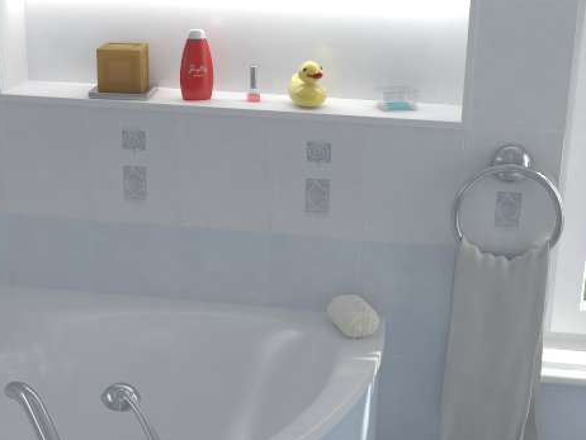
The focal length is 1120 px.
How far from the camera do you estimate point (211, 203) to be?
3.08 m

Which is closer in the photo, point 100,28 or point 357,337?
point 357,337

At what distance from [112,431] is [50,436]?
0.93m

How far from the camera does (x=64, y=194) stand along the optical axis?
10.3 feet

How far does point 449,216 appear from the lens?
2979 millimetres

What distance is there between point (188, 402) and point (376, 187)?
0.79 m

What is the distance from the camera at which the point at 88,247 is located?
3.18 meters

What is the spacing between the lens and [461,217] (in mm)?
2975

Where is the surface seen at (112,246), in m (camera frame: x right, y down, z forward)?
(-0.51, 0.08, 3.17)

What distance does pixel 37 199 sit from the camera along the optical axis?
3162mm

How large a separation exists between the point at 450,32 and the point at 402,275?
0.67 metres

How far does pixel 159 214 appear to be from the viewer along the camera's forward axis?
10.2 feet

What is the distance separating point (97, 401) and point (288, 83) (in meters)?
1.02

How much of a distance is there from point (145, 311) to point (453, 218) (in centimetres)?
88

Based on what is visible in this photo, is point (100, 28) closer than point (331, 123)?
No

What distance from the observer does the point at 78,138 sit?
10.1ft

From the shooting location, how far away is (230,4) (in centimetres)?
310

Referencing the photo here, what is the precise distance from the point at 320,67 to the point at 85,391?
42.1 inches

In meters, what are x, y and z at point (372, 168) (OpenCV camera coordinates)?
(0.21, -0.14, 2.97)

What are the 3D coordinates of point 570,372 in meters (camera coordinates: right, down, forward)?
(0.76, 0.42, 3.05)
